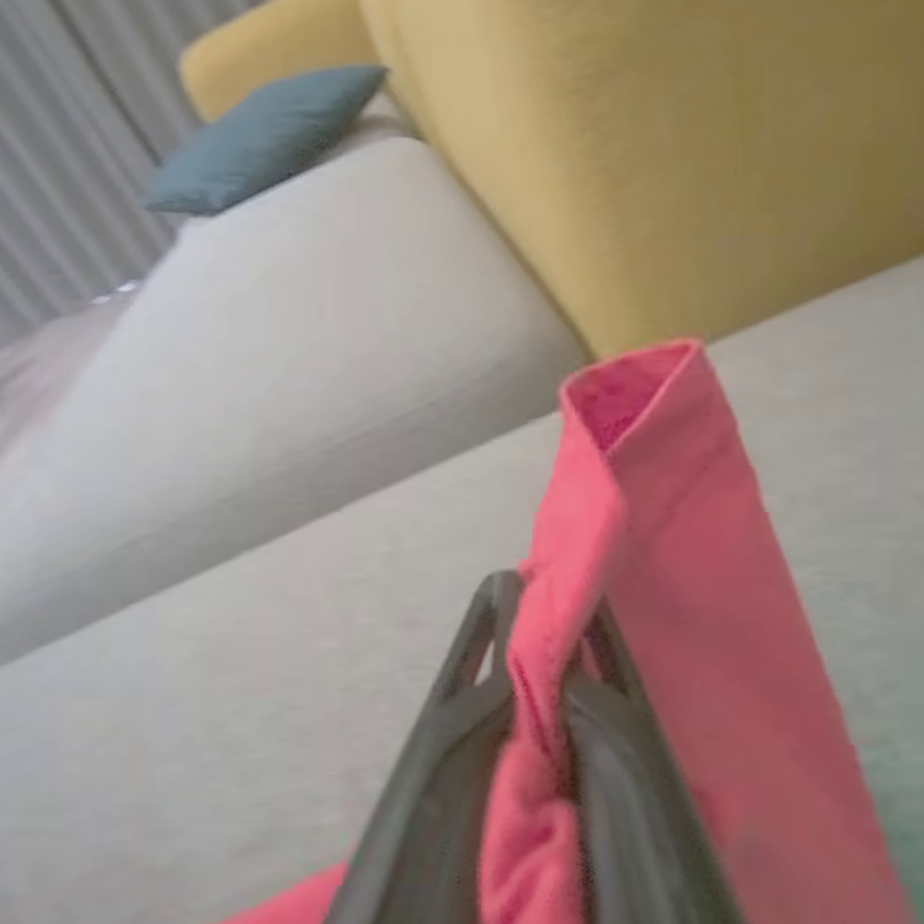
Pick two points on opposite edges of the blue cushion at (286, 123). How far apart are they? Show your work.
Actual span ≈ 51.0 cm
Opposite edges: (168, 212), (366, 65)
Span in the image = √((366 - 168)² + (212 - 65)²) = 247 px
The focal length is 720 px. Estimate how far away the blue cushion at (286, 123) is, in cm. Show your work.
Distance = focal length × actual span / span in the image = 720 × 51.0 / 247 = 148.7 cm
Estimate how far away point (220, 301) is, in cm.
78.8
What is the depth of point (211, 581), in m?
0.361
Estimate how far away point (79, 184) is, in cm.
303.6
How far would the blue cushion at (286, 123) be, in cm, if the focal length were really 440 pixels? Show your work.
Distance = focal length × actual span / span in the image = 440 × 51.0 / 247 = 90.9 cm
